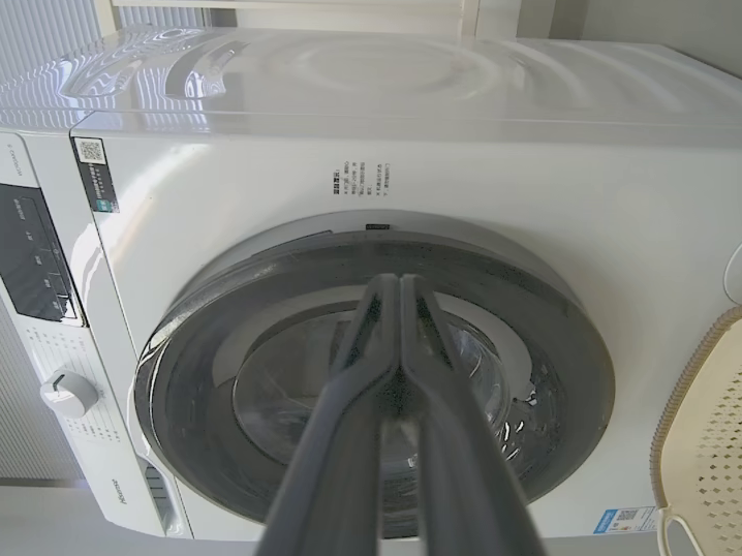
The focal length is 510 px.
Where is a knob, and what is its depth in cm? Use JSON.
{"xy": [69, 395], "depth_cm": 51.1}
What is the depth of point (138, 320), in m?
0.472
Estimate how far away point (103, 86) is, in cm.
47.7
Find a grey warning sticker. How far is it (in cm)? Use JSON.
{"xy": [364, 178], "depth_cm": 40.1}
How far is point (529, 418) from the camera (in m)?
0.517
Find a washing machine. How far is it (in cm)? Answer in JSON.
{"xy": [207, 173], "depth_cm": 39.7}
